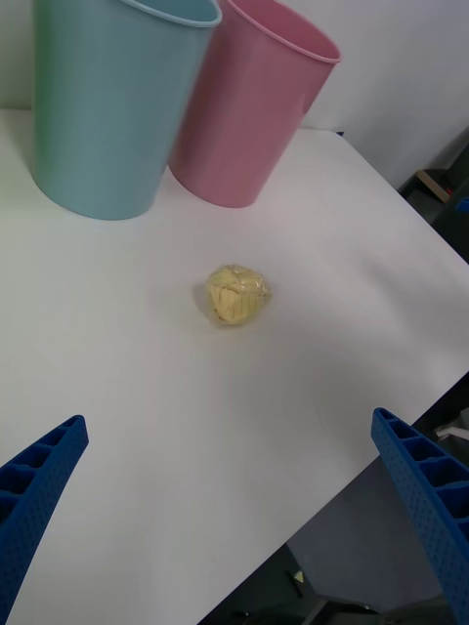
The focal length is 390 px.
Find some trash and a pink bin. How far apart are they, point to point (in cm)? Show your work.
Trash: pixel (235, 295), depth: about 39.4 cm
Pink bin: pixel (250, 105), depth: about 44.8 cm
Gap in the image plane: about 22.6 cm
Depth gap = 44.8 - 39.4 = 5.4 cm
Distance = sqrt(gap in the image plane^2 + depth gap^2) = sqrt(22.6^2 + 5.4^2) = 23.2 cm
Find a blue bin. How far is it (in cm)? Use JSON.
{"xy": [111, 99], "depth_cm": 33.8}
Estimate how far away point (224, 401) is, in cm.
37.3
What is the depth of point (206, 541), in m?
0.29
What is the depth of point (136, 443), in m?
0.32
